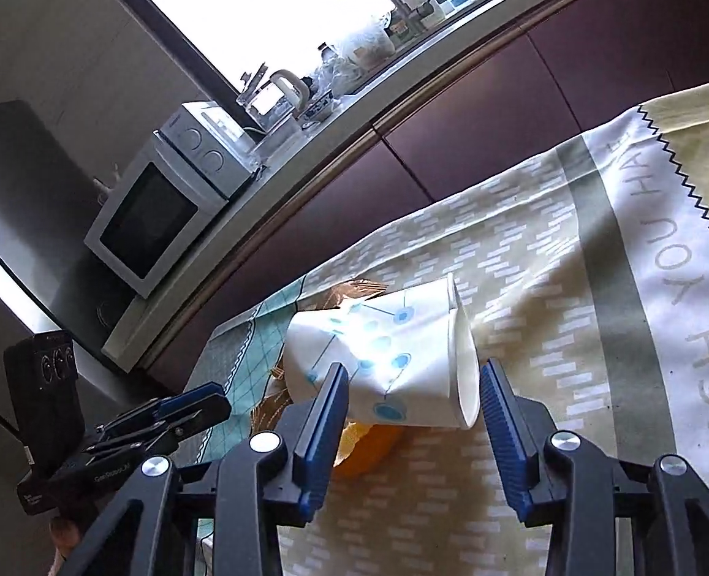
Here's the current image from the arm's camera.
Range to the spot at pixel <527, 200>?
0.228 m.
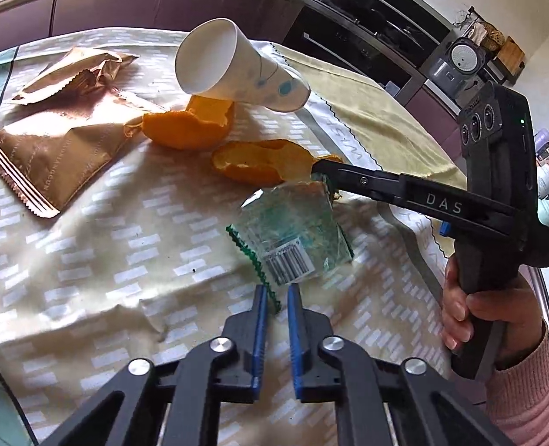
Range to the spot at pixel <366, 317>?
0.152 m.
